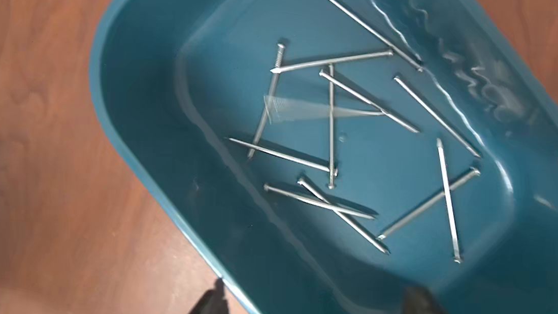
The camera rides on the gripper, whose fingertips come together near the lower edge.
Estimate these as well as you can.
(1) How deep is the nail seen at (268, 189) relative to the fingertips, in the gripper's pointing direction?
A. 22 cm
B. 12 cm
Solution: B.
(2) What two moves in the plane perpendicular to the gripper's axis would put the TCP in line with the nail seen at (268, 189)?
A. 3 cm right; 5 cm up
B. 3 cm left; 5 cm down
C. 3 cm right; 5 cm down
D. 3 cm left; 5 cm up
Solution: B.
